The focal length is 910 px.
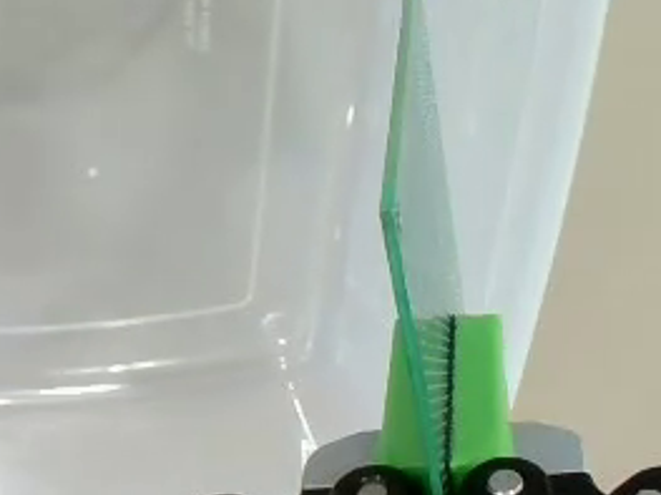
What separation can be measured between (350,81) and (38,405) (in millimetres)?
169

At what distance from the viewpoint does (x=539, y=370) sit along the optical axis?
414mm

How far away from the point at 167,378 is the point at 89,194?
0.282ft

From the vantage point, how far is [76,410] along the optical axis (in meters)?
0.339

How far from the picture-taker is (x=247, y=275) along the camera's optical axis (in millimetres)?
332

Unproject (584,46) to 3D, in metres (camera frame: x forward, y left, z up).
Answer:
(0.203, -0.059, 0.046)

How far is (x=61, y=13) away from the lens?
260mm

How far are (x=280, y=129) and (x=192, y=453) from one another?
14.3 cm

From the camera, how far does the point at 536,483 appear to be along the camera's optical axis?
107mm

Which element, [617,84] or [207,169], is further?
[617,84]

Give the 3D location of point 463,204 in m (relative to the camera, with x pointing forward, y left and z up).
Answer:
(0.255, -0.038, 0.012)

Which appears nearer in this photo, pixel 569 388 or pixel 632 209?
pixel 632 209

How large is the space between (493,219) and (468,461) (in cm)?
13.0

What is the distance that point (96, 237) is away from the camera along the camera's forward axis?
11.99 inches

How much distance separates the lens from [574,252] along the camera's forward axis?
0.381 meters

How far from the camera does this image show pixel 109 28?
0.877 ft

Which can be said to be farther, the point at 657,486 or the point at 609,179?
the point at 609,179
